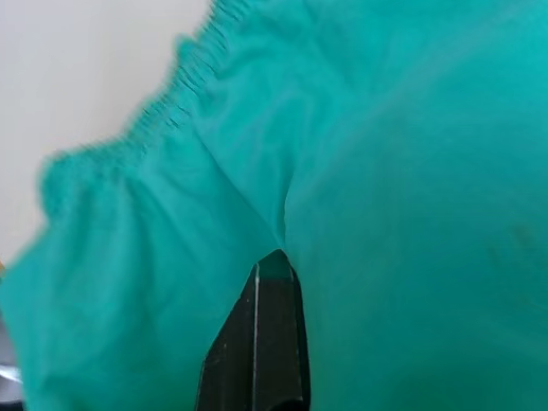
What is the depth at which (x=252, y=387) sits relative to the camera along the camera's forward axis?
60 millimetres

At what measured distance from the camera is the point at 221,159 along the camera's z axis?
0.116 metres

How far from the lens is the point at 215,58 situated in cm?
13.0

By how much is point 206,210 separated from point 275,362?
0.058 meters

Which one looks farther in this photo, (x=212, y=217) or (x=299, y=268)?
(x=212, y=217)

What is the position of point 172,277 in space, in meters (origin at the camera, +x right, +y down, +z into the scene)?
(-0.026, 0.019, 0.108)

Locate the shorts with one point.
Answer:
[447, 123]

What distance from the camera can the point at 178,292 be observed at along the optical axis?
0.349 feet

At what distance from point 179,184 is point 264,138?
28mm

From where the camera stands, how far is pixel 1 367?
0.299 meters

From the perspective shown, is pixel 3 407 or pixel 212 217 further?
pixel 3 407

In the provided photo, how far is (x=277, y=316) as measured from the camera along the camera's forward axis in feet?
0.229

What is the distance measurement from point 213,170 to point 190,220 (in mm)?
16

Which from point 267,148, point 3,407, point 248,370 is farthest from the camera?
point 3,407

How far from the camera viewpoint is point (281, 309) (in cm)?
7.1

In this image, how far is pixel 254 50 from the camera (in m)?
0.125

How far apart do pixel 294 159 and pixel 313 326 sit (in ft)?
0.149

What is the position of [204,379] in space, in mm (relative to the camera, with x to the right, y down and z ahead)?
(-11, 27, 65)
